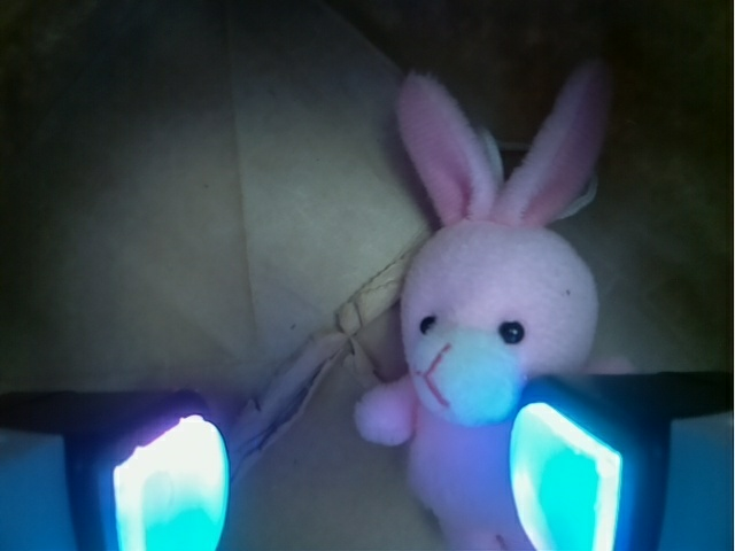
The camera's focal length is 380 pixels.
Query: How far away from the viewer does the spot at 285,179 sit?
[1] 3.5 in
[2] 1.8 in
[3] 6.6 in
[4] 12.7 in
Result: 1
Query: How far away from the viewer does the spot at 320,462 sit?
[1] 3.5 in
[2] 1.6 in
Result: 1
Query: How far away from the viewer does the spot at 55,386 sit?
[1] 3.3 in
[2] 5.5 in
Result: 1
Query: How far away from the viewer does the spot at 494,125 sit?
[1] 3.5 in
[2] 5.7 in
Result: 1
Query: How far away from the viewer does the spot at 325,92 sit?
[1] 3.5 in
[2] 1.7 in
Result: 1
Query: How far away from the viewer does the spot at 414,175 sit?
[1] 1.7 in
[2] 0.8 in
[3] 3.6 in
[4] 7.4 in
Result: 3
